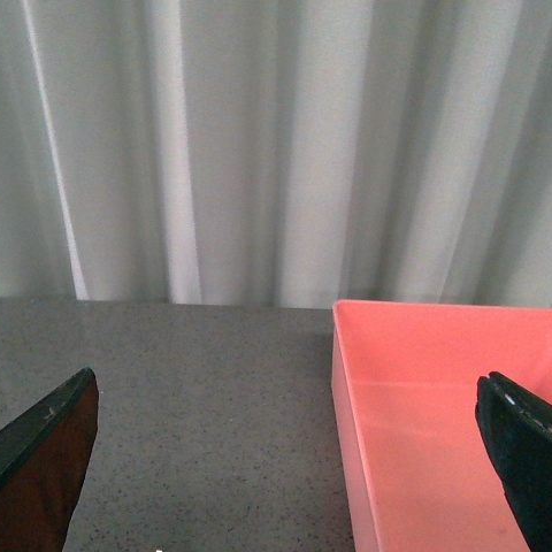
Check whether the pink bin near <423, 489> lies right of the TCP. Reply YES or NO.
YES

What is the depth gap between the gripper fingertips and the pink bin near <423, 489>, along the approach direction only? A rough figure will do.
Roughly 19 cm

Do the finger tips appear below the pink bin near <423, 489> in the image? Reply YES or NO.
NO

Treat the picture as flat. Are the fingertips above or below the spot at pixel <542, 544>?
Above

